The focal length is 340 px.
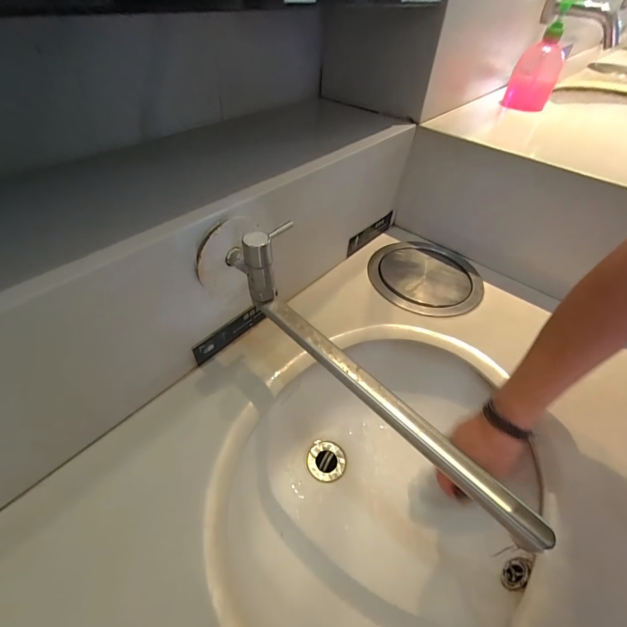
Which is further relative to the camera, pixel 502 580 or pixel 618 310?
pixel 502 580

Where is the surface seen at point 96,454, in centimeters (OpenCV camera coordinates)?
(-23.5, 15.3, 37.0)

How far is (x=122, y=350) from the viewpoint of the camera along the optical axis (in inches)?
15.31

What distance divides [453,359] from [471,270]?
212 millimetres

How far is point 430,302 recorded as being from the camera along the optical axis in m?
0.548

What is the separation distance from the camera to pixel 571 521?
34.6 centimetres

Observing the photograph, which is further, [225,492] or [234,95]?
[234,95]

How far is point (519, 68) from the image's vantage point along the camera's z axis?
2.197 ft

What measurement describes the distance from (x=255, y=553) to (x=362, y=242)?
50.4cm

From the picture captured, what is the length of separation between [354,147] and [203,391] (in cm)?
39.2

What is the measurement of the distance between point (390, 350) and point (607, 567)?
0.307 m

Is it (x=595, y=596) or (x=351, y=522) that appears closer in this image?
(x=595, y=596)

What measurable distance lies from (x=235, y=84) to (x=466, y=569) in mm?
699

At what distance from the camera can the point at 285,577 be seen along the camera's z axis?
381 millimetres

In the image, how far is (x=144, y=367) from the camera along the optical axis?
0.410 metres

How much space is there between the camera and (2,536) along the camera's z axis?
31.4 centimetres

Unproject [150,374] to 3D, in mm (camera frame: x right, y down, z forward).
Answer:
(-200, 75, 418)

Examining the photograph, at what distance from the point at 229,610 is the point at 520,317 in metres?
0.549

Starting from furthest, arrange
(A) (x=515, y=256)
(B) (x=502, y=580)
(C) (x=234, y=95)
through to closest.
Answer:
(A) (x=515, y=256) > (C) (x=234, y=95) > (B) (x=502, y=580)

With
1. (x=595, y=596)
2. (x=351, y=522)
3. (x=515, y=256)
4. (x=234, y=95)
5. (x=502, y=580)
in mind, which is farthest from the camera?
(x=515, y=256)

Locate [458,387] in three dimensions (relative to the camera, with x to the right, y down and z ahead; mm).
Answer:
(208, 106, 483)

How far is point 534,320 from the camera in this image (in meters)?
0.542

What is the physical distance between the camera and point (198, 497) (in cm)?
38.7
